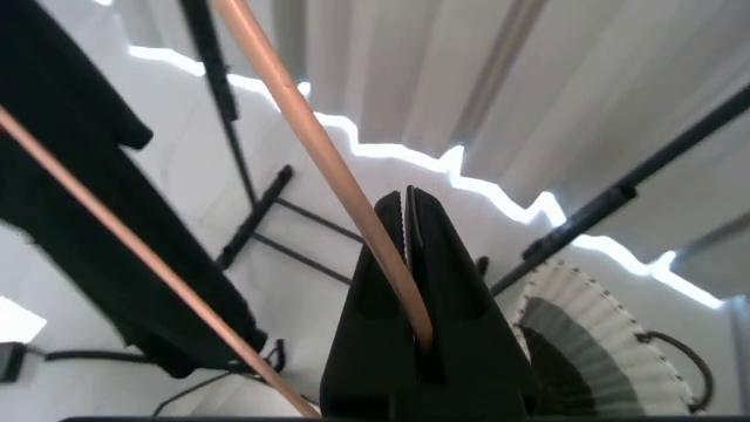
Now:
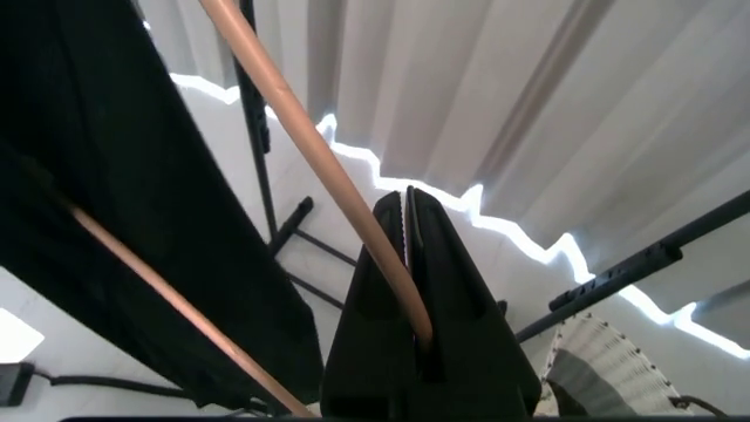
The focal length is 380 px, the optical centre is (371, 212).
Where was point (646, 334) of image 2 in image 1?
[623, 285]
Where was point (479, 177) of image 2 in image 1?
[457, 138]
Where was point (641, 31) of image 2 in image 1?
out of view
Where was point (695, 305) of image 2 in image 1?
[673, 254]
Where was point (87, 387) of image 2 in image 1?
[80, 361]
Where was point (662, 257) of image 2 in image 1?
[619, 196]
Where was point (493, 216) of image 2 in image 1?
[473, 177]
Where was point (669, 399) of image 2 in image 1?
[635, 335]
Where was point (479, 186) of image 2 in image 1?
[459, 148]
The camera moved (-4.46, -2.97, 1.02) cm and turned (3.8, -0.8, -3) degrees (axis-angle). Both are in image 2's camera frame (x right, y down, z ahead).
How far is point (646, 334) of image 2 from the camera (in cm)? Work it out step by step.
Same point in image 1: (623, 285)
Lens distortion: small
Without the rotation = (623, 285) rotated by (-3.8, 0.8, 3) degrees = (630, 326)
Shift in x = 630 - 646 = -16 px
Pixels from centre = 630 - 371 = 259 px
Depth = (focal length × move right - pixels from centre × move ahead) / shift = (380 × (-4.46) - 259 × 1.02) / (-16) = (-1694.8 - 264.18) / (-16) = -1958.98 / (-16) = 122.4 cm
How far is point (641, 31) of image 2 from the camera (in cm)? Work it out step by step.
Same point in image 1: out of view, so can't triangulate
Depth ≈ 67.8 cm
